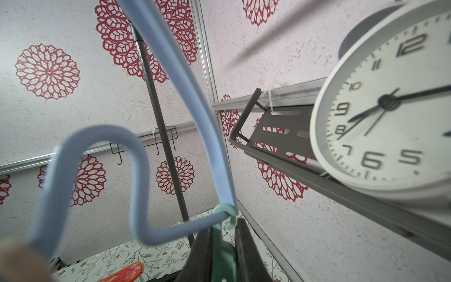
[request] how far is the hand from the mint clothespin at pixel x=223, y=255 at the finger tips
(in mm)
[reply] 28 millimeters
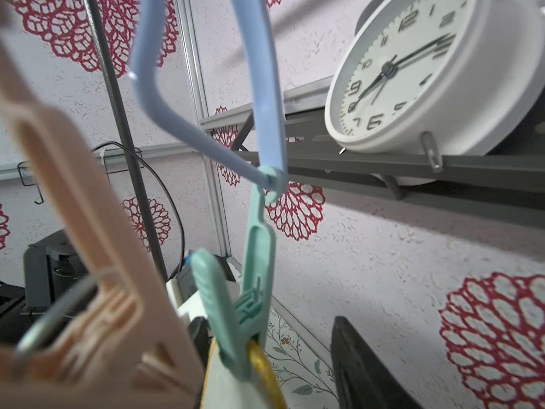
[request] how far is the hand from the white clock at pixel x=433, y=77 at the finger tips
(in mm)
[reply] 126 millimeters
